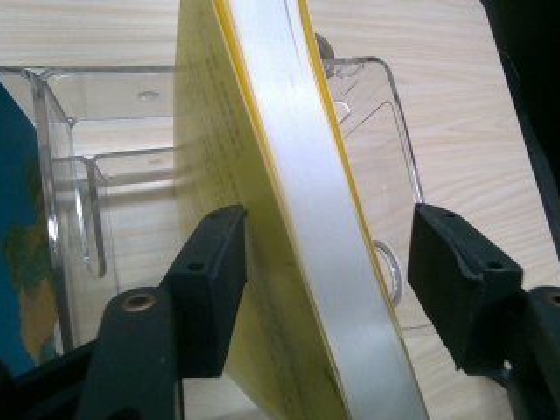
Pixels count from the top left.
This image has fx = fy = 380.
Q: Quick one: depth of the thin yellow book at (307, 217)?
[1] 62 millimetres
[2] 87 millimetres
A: 2
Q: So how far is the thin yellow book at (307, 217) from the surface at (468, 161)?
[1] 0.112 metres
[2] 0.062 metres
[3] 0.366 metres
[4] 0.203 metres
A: 3
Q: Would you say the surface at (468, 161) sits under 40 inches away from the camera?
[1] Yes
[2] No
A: 1
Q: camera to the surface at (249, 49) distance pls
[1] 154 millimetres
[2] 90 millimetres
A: 2
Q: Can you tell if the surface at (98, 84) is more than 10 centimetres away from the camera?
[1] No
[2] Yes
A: 2
